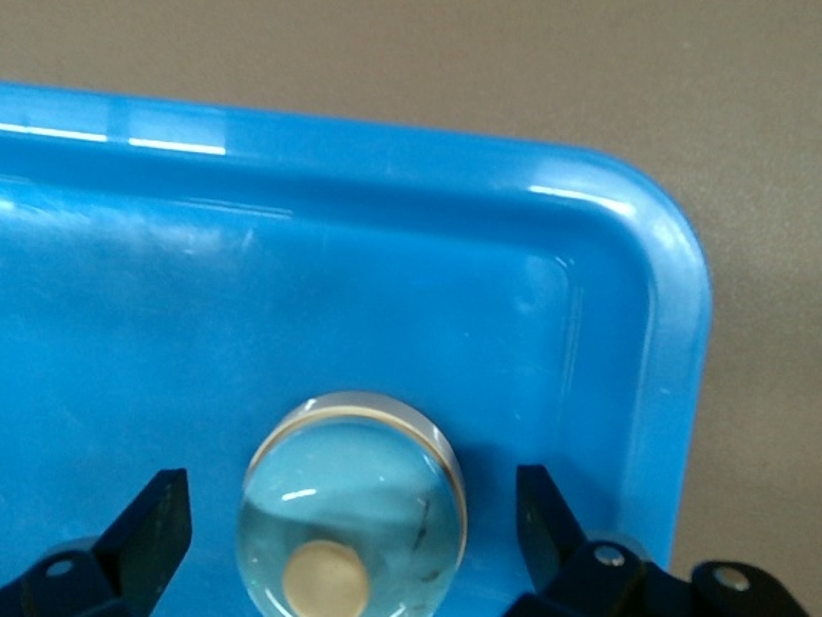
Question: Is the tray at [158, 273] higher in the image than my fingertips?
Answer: yes

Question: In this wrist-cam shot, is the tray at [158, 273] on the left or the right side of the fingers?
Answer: left

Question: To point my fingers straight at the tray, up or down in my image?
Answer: up

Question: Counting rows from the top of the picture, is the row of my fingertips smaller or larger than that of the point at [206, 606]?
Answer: smaller

